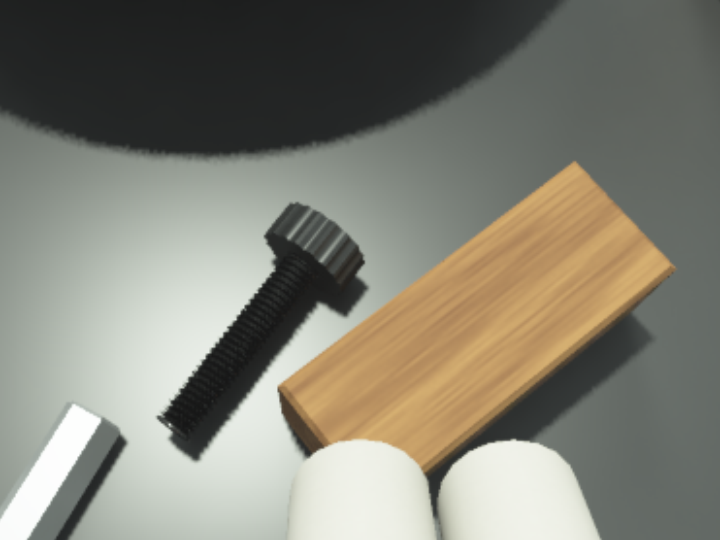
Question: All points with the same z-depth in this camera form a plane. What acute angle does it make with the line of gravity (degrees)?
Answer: 70

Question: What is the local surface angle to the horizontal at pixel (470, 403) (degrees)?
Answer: 0

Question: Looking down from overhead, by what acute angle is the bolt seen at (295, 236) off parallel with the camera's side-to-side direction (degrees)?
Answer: 54

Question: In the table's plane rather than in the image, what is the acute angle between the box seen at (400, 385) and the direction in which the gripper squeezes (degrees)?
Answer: 38

